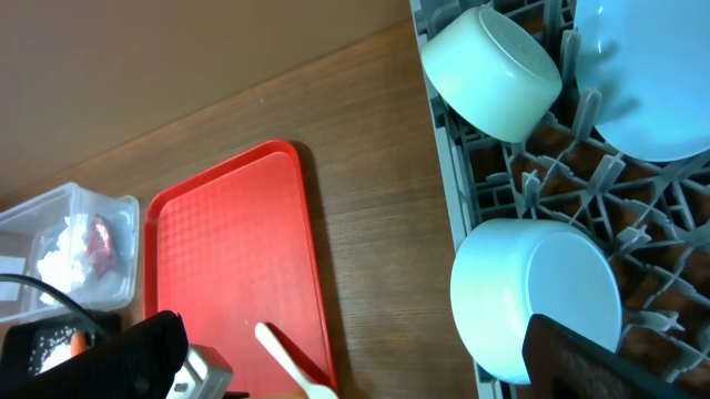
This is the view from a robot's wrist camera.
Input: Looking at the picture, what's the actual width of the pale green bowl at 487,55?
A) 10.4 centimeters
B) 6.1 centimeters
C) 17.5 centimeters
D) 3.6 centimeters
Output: A
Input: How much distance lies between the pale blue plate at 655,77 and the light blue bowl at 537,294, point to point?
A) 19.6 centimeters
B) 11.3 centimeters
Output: A
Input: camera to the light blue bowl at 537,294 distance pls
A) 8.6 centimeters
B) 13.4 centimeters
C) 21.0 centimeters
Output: C
